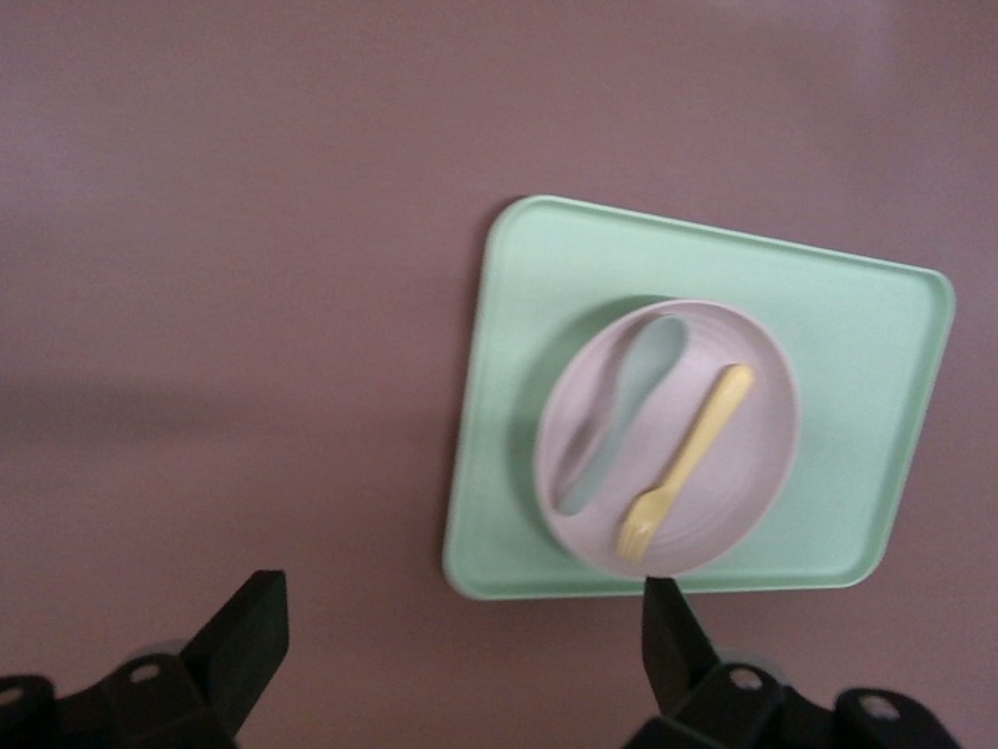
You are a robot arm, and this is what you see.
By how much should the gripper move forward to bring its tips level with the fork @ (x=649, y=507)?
0.250 m forward.
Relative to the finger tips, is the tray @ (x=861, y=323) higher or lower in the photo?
In the photo, the tray @ (x=861, y=323) appears higher than the finger tips.
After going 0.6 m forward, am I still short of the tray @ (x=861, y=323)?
No.
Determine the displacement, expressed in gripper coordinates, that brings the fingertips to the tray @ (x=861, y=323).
Using the gripper's own axes, the move from the fingertips to the tray @ (x=861, y=323) is 0.280 m to the right, 0.080 m up and 0.297 m forward.
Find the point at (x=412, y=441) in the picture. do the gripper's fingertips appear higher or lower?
In the picture, the gripper's fingertips appear lower than the point at (x=412, y=441).
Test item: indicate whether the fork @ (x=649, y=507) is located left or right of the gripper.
Looks like right.
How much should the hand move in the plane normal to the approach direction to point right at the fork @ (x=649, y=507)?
Go 0.110 m to the right and 0.047 m down.
